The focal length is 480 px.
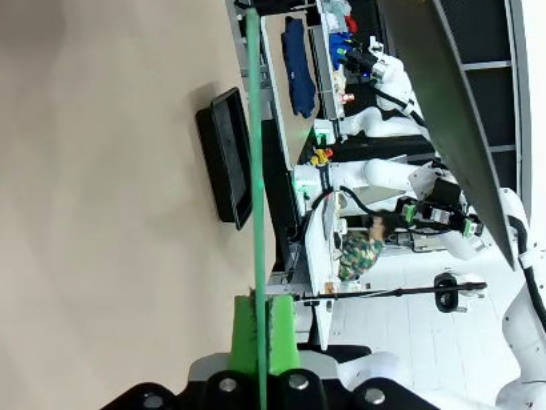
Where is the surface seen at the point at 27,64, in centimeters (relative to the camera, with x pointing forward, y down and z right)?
(31.2, -10.2, -18.0)

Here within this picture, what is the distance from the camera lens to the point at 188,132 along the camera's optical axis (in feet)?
1.985

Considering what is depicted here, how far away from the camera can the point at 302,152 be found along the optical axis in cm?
223.9

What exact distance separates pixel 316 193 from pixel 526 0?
10.734 feet

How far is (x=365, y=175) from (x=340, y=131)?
735mm

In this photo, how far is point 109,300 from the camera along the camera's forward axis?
397mm

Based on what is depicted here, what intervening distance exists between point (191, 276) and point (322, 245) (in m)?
1.735

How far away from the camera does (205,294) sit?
60.6cm

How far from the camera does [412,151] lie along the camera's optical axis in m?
2.337

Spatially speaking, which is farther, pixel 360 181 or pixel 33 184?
pixel 360 181

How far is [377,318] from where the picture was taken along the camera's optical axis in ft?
14.085

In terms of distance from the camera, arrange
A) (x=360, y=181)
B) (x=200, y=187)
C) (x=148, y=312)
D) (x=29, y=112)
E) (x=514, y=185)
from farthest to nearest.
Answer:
(x=514, y=185)
(x=360, y=181)
(x=200, y=187)
(x=148, y=312)
(x=29, y=112)

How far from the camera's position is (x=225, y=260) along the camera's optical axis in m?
0.690

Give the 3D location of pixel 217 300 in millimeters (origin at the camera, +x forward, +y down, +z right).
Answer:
(645, 130, -75)

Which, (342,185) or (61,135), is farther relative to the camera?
(342,185)

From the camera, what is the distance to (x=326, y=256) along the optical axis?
2.333m

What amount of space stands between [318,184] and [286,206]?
0.727 ft

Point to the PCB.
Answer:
(256, 173)
